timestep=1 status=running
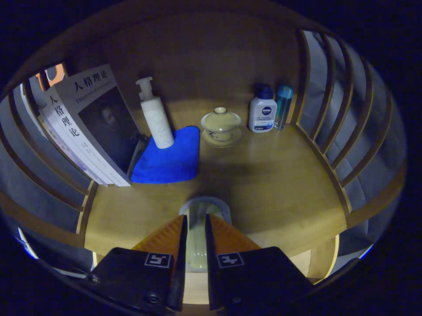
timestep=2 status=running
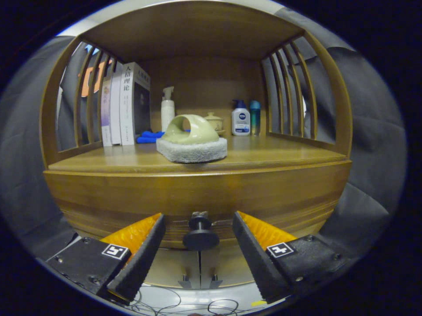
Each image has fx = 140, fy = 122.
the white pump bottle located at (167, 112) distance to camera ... 408 millimeters.
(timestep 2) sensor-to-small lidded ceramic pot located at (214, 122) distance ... 402 millimeters.
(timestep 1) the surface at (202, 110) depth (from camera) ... 311 millimeters.
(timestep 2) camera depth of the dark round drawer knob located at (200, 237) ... 108 millimeters.
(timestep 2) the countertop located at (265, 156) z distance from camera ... 170 millimeters.
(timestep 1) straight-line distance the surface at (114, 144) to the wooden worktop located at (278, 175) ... 315 millimeters.
